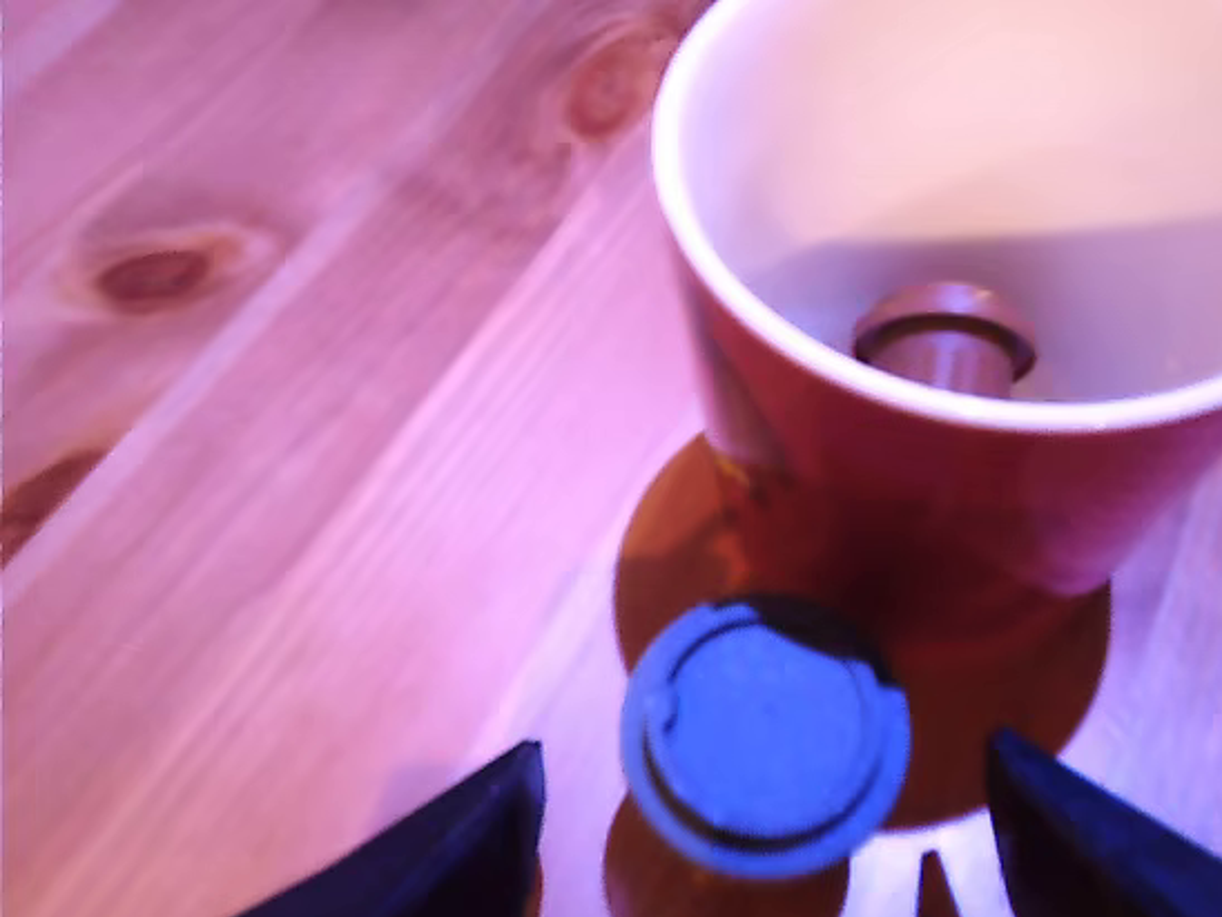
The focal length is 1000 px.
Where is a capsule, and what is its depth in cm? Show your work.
Position in the image: (763, 732)
Edges: (657, 635), (864, 842)
Span in pixels = sqrt((864 - 657)^2 + (842 - 635)^2) = 293 px
Real span: about 3.6 cm
Distance from the camera = focal length * real span / span in pixels = 1000 * 3.6 / 293 = 12.3 cm
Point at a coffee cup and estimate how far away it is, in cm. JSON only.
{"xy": [1015, 268], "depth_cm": 17.2}
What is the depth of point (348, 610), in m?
0.174
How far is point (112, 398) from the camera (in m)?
0.195
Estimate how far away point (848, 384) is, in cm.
9.9
